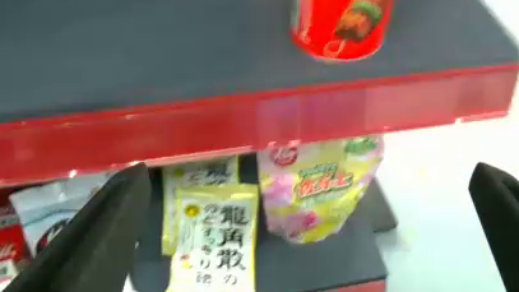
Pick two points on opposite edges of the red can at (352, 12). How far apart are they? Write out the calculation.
Actual span ~ 6.0 cm
Opposite edges: (296, 12), (390, 12)
Apparent span = 390 - 296 = 94 px
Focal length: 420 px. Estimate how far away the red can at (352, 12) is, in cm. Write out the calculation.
Distance from the camera = focal length * actual span / apparent span = 420 * 6.0 / 94 = 26.8 cm
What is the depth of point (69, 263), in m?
0.087
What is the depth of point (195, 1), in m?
0.330
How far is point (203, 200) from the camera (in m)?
0.699
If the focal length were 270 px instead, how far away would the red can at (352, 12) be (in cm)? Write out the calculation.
Distance from the camera = focal length * actual span / apparent span = 270 * 6.0 / 94 = 17.2 cm
